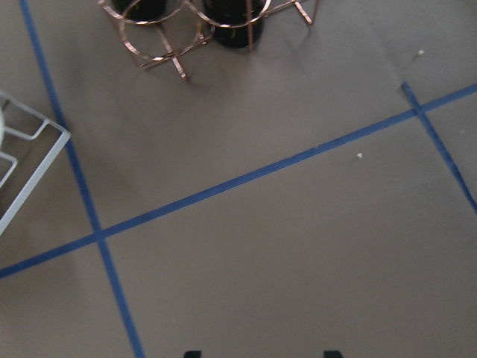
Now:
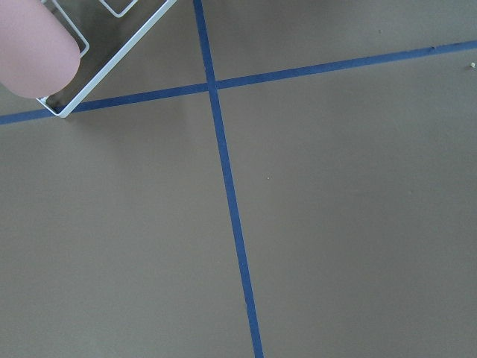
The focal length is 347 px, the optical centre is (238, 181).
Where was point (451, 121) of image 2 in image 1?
[352, 217]
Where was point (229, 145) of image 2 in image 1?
[125, 294]
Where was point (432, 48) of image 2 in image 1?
[314, 149]
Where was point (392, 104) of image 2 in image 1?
[286, 214]
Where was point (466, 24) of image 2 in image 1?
[343, 118]
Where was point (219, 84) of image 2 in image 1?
[106, 232]
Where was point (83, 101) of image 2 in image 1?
out of view
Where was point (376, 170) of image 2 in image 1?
[286, 287]
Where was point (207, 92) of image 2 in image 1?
[96, 243]
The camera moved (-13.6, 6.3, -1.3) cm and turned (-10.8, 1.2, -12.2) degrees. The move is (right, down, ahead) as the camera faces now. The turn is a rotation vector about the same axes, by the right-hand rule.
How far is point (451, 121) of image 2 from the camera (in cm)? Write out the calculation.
In image 1: (352, 217)
Lens distortion: small
Without the rotation = (352, 217) rotated by (10.8, -1.2, 12.2) degrees = (340, 174)
Disparity in x = 340 - 451 = -111 px
Pixels from centre = 340 - 238 = 102 px
Depth = (focal length × move right - pixels from centre × move ahead) / disparity = (347 × (-13.6) - 102 × (-1.3)) / (-111) = (-4719.2 - (-132.6)) / (-111) = -4586.6 / (-111) = 41.3 cm
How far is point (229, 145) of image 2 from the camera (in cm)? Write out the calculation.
In image 1: (125, 294)
Lens distortion: small
Without the rotation = (125, 294) rotated by (10.8, -1.2, 12.2) degrees = (107, 200)
Disparity in x = 107 - 229 = -122 px
Pixels from centre = 107 - 238 = -131 px
Depth = (focal length × move right - pixels from centre × move ahead) / disparity = (347 × (-13.6) - (-131) × (-1.3)) / (-122) = (-4719.2 - 170.3) / (-122) = -4889.5 / (-122) = 40.1 cm
